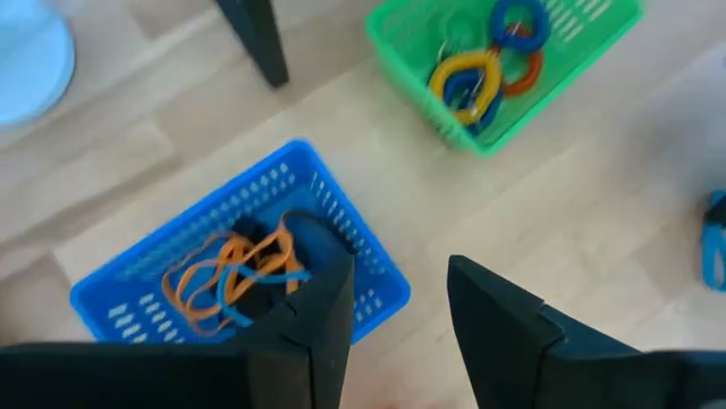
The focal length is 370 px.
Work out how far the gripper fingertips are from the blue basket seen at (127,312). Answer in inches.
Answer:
Approximately 7.5 in.
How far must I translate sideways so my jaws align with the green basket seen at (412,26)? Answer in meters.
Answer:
I'd say 0.022 m to the right.
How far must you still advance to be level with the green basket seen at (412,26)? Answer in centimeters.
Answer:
19.4 cm in the pointing direction.
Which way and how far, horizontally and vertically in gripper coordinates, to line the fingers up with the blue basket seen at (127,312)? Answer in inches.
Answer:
It's 6.0 in to the left and 3.0 in down in the gripper's frame.
